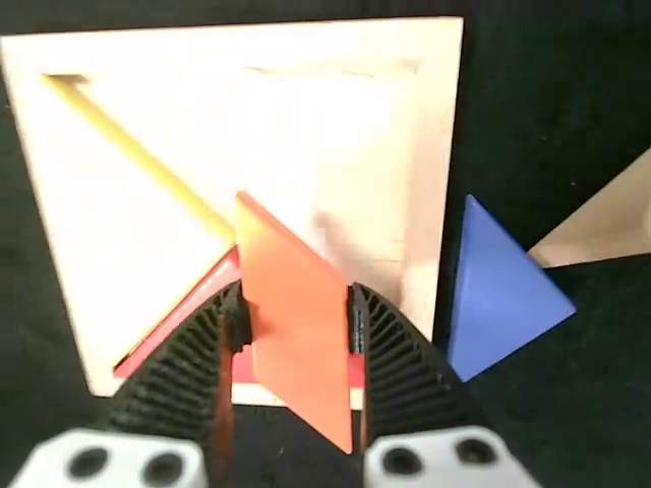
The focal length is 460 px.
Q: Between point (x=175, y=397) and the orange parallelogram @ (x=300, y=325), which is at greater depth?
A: It would be the orange parallelogram @ (x=300, y=325).
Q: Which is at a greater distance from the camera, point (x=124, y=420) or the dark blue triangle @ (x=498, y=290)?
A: Looks like the dark blue triangle @ (x=498, y=290).
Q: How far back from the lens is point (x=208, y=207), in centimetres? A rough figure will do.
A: Close to 14 cm.
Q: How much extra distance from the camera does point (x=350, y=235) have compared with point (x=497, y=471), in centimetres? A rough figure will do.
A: Looks like 6 cm.
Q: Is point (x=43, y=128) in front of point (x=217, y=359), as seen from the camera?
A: no
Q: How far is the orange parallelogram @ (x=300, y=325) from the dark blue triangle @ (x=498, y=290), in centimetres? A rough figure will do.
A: That's roughly 6 cm.
